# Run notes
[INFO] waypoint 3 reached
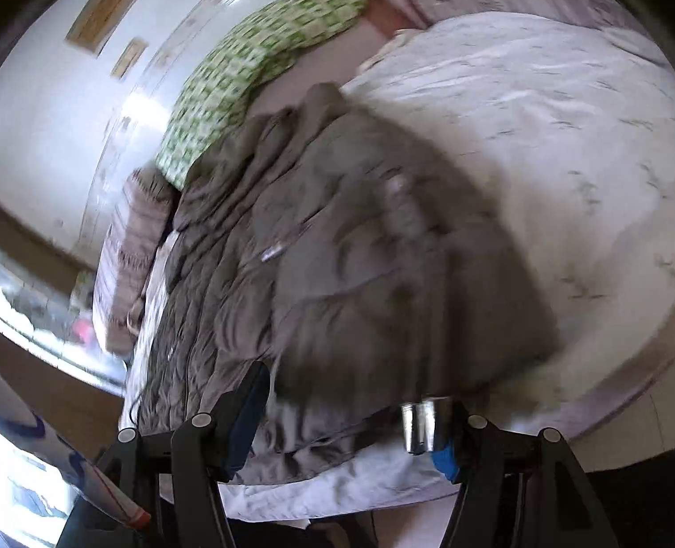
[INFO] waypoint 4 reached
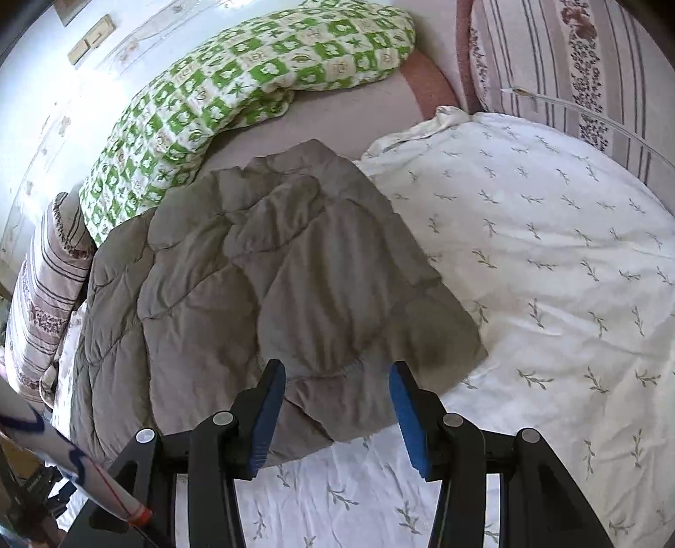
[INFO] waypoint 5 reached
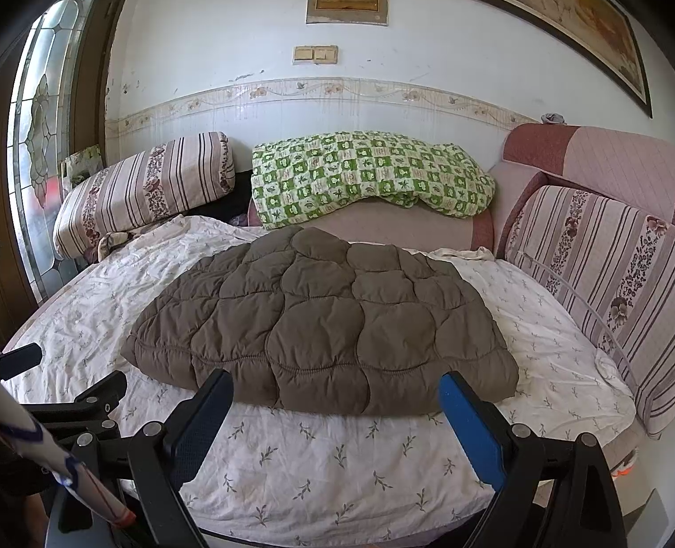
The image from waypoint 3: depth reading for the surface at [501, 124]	0.151 m.
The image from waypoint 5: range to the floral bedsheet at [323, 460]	0.234 m.
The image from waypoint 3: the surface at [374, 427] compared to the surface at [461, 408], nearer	The surface at [461, 408].
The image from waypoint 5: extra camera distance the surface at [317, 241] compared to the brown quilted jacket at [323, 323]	0.142 m.
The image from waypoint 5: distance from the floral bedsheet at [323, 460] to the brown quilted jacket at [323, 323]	0.153 m.
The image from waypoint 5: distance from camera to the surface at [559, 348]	0.394 m.
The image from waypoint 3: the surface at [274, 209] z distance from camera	0.284 m.
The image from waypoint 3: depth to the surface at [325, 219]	0.163 m.
